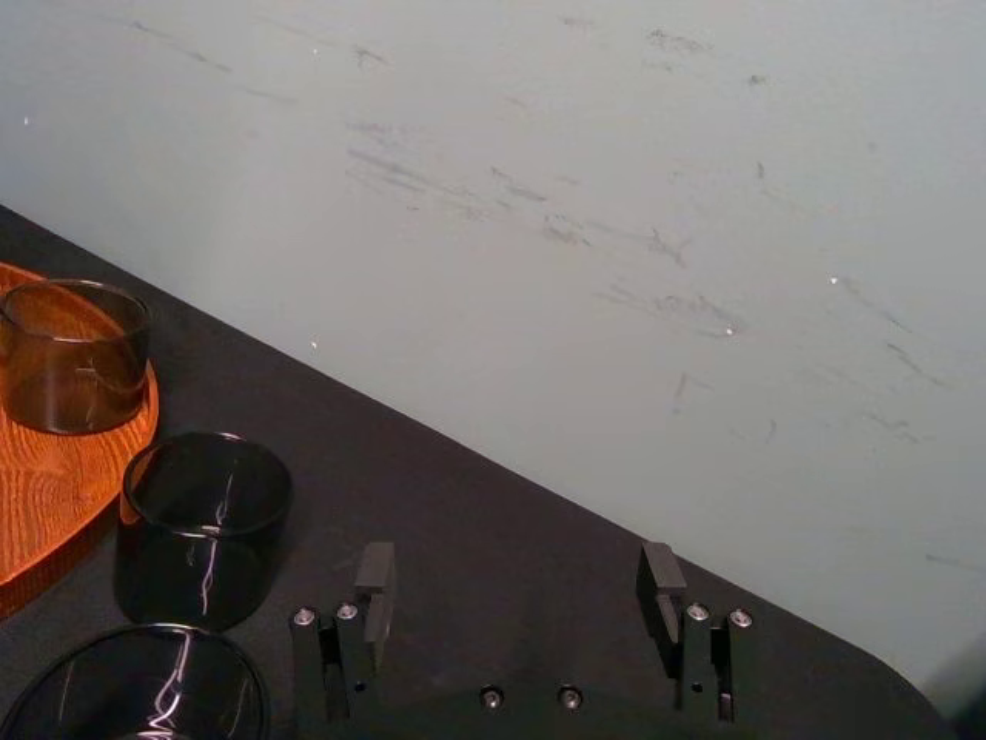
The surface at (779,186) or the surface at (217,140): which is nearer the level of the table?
The surface at (217,140)
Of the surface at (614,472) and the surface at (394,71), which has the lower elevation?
The surface at (614,472)
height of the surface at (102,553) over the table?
0.000 m
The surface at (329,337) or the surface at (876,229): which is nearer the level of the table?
The surface at (329,337)
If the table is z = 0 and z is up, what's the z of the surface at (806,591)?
0.000 m
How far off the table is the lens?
0.239 m
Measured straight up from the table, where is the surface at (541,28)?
0.263 m
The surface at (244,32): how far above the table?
0.199 m
